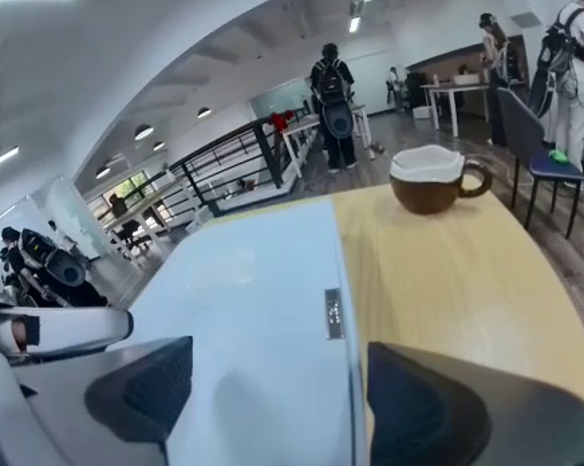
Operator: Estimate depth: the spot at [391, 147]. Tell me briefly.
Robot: It's roughly 3.10 m from the lens.
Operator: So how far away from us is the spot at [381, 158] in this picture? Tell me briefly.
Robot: About 2.78 m from the camera.
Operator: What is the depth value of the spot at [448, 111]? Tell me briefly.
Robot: About 3.77 m.
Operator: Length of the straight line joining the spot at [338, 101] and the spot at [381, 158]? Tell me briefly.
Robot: About 1.10 m.
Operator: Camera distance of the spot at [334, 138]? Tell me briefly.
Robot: It's about 2.62 m away.
